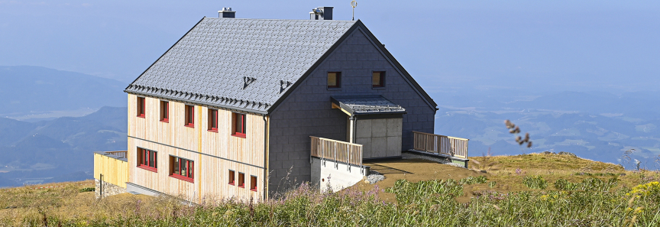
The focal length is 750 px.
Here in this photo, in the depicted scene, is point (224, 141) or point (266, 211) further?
point (224, 141)

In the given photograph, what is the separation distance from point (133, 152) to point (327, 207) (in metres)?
24.4

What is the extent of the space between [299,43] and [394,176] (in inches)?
322

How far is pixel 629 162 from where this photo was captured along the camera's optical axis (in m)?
19.4

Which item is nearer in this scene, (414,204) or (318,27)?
(414,204)

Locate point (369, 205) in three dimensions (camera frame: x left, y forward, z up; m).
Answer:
(-0.64, 12.17, -1.50)

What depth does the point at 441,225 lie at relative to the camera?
32.5 feet

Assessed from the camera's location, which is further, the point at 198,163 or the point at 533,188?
the point at 198,163

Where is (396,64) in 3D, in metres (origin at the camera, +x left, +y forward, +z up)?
(-2.72, 30.59, 1.99)

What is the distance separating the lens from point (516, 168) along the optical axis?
30.0 metres

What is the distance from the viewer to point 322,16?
106 ft

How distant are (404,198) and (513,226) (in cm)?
673

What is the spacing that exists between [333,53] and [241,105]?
4.00 metres

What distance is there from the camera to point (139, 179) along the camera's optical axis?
1369 inches

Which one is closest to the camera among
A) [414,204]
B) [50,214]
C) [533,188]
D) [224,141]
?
[414,204]

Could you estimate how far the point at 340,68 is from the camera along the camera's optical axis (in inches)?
1142

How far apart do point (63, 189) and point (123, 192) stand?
9.22 metres

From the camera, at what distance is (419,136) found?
1188 inches

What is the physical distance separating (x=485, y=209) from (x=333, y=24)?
779 inches

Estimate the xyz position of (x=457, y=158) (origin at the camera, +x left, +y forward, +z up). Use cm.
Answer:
(-474, 2795, -168)

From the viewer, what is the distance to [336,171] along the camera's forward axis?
26.8m

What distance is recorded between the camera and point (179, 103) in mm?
31433

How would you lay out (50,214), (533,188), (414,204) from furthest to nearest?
(50,214)
(533,188)
(414,204)
